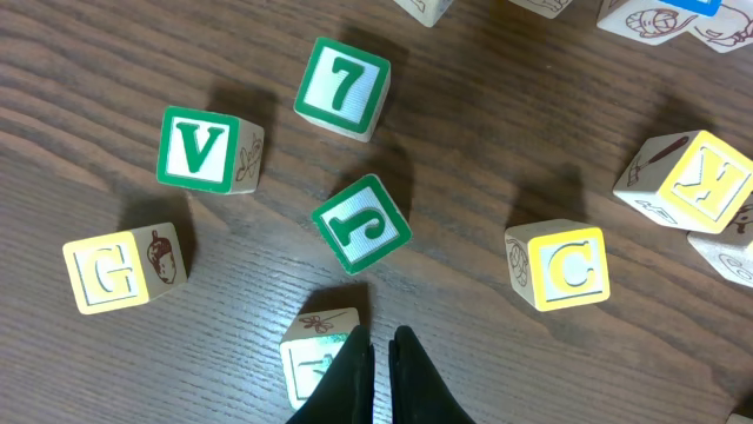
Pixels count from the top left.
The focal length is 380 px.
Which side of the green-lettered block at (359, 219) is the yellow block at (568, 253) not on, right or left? Left.
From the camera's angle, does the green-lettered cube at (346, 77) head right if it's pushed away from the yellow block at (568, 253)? No.
